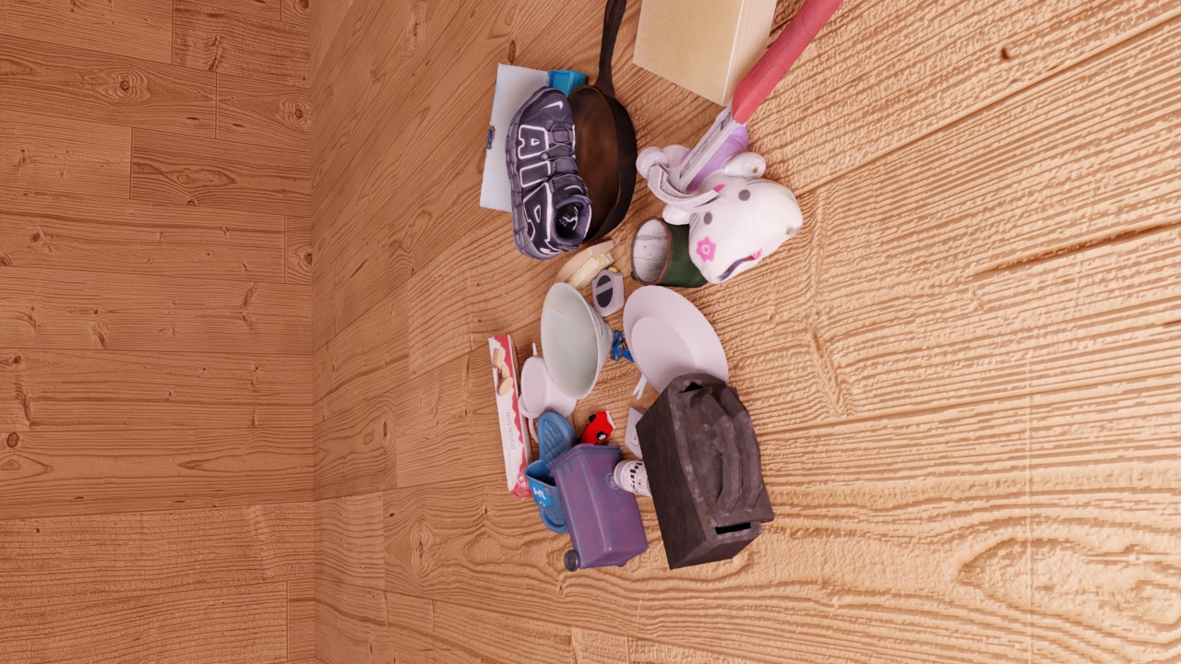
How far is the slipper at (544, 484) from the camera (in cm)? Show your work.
Opposite edges: (559, 413), (547, 528)
Real span across the line of sight: about 17.7 cm
Apparent span = sqrt((559 - 547)^2 + (528 - 413)^2) = 116 px
Focal length: about 850 px
Depth = focal length * real span / apparent span = 850 * 17.7 / 116 = 129.7 cm
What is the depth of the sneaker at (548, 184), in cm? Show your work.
Opposite edges: (538, 88), (555, 256)
Real span across the line of sight: about 24.1 cm
Apparent span = sqrt((555 - 538)^2 + (256 - 88)^2) = 169 px
Depth = focal length * real span / apparent span = 850 * 24.1 / 169 = 121.2 cm
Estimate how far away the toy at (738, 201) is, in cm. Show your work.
Opposite edges: (717, 116), (797, 233)
Real span across the line of sight: about 16.0 cm
Apparent span = sqrt((797 - 717)^2 + (233 - 116)^2) = 142 px
Depth = focal length * real span / apparent span = 850 * 16.0 / 142 = 95.8 cm
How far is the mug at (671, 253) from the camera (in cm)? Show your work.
Opposite edges: (632, 275), (703, 275)
Real span across the line of sight: about 8.9 cm
Apparent span = 703 - 632 = 71 px
Depth = focal length * real span / apparent span = 850 * 8.9 / 71 = 106.5 cm
